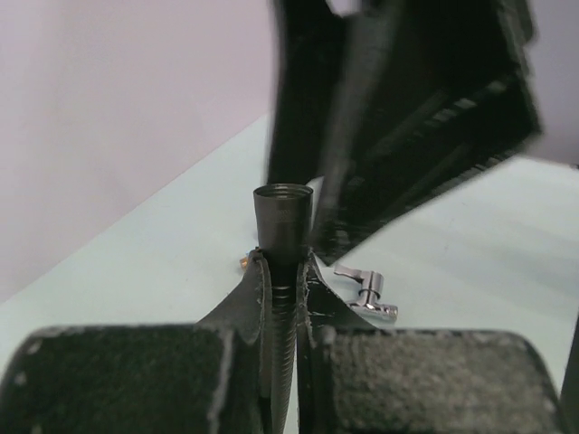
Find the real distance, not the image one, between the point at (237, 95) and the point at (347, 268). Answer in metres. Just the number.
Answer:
0.507
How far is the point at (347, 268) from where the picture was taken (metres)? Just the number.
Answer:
0.500
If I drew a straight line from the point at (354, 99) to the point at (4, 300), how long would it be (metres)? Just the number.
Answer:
0.675
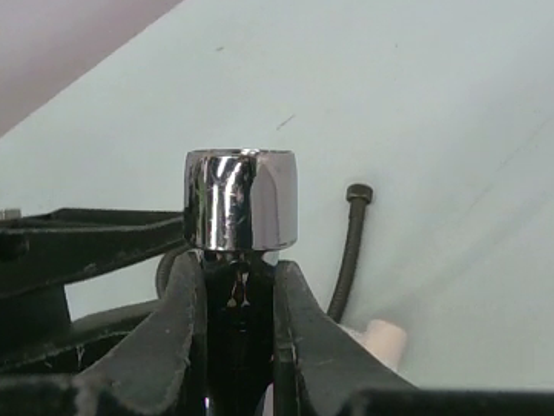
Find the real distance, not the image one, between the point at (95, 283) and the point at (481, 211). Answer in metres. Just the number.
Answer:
0.371
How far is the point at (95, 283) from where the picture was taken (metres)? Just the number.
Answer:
0.588
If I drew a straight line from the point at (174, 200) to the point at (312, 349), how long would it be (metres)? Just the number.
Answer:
0.536
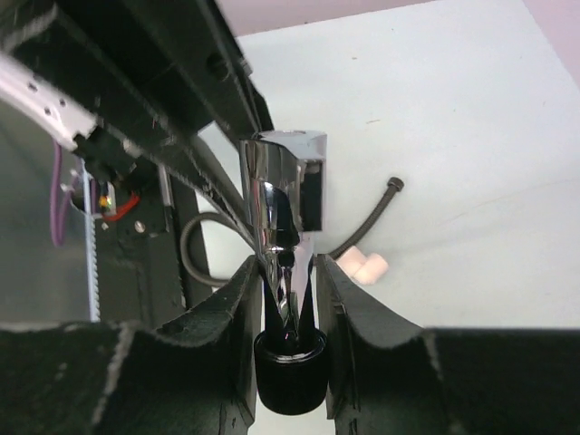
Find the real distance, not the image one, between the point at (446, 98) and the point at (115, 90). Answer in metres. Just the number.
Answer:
0.624
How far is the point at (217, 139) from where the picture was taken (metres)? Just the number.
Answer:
0.585
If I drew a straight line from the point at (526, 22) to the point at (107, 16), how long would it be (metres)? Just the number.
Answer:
0.831
